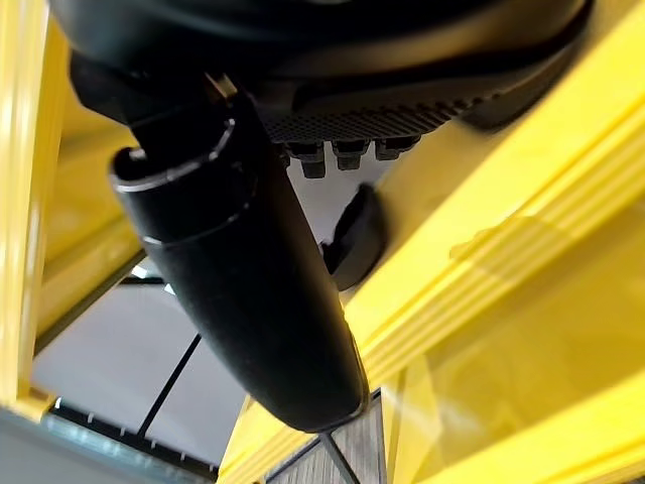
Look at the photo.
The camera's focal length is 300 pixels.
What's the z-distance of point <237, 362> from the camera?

7.0 cm

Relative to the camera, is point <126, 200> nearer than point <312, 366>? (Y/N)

Y

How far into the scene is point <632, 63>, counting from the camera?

15.8 cm

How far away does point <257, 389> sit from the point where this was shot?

7.6 cm

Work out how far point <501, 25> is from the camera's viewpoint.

4.4 cm

